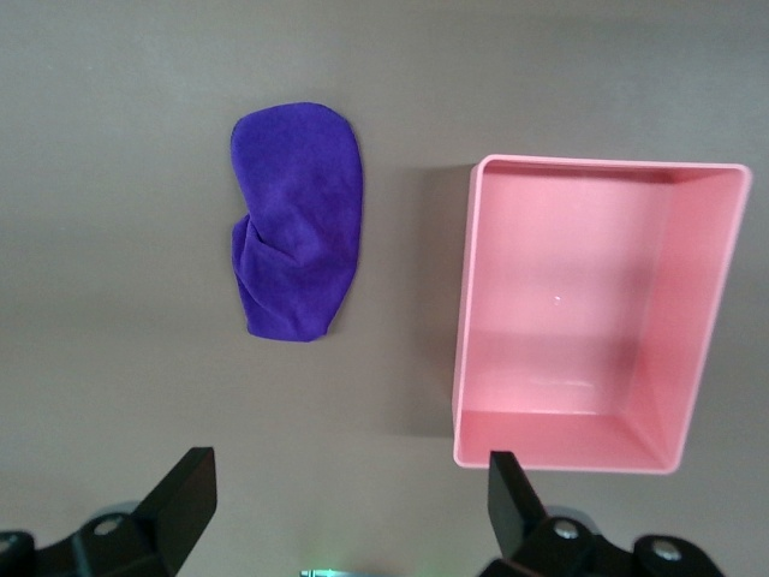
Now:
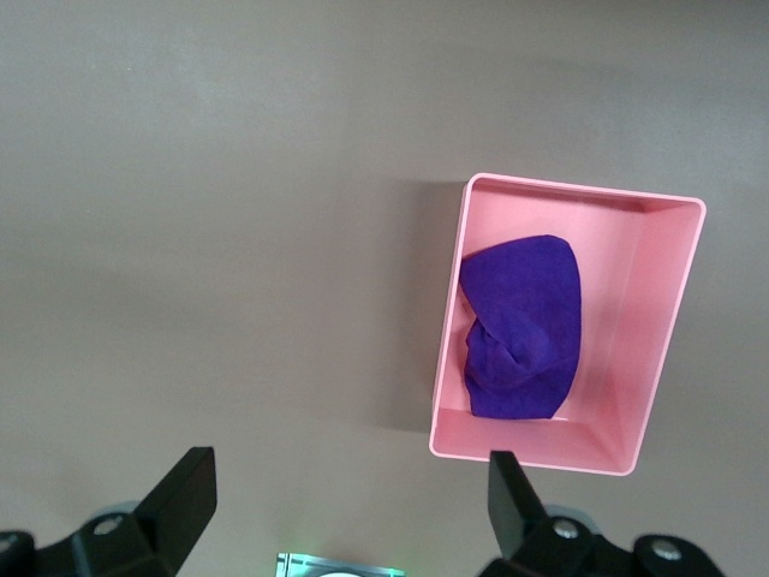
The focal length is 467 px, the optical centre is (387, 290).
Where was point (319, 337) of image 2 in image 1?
[325, 345]
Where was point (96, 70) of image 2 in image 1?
[54, 71]
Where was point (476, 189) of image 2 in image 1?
[487, 172]
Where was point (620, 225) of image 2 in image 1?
[646, 200]
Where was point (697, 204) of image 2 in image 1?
[738, 171]
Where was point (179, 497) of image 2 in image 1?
on the gripper
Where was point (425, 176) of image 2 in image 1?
[428, 161]
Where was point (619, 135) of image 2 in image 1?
[641, 99]
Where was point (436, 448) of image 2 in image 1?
[461, 457]
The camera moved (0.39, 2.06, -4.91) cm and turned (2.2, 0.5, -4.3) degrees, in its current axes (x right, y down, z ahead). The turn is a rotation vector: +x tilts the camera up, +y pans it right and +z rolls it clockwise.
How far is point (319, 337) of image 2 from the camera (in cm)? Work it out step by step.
Match in image 1: (325, 345)
Lens distortion: small
Without the rotation = (325, 345) rotated by (-2.2, -0.5, 4.3) degrees = (316, 358)
Shift in y = 358 − 337 = 21 px
Pixels from centre = 358 − 290 = 68 px
Depth = (focal length × move down − pixels from centre × move ahead) ÷ shift = (467 × 2.06 − 68 × (-4.91)) ÷ 21 = (962.02 − (-333.88)) ÷ 21 = 1295.9 ÷ 21 = 61.7 cm
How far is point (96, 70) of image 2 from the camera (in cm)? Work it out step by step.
Match in image 1: (54, 71)
Lens distortion: small
Without the rotation = (54, 71) rotated by (-2.2, -0.5, 4.3) degrees = (70, 67)
Shift in x = 70 − 96 = -26 px
Pixels from centre = 70 − 387 = -317 px
Depth = (focal length × move right − pixels from centre × move ahead) ÷ shift = (467 × 0.39 − (-317) × (-4.91)) ÷ (-26) = (182.13 − 1556.47) ÷ (-26) = -1374.34 ÷ (-26) = 52.9 cm
